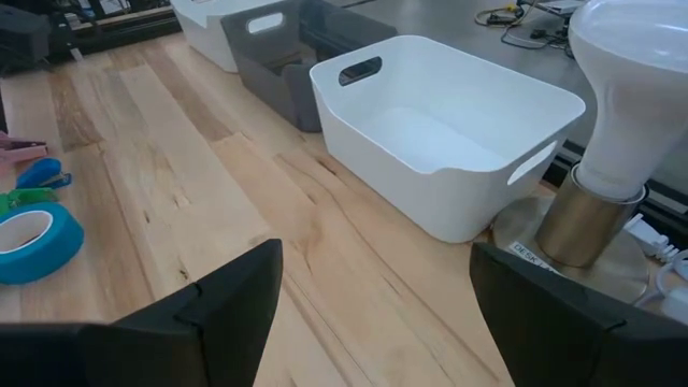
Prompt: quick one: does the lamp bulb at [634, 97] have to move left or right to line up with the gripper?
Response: Left.

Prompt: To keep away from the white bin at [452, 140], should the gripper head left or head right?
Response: Left.

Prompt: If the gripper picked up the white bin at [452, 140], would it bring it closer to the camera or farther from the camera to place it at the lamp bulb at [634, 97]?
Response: Closer.

